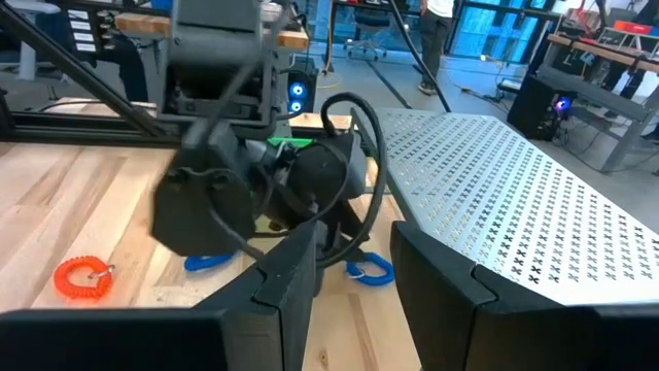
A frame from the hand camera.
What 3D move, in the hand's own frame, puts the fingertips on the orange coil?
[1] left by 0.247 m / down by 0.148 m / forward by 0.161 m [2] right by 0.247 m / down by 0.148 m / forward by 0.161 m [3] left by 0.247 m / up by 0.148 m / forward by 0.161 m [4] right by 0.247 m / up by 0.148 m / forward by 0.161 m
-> 1
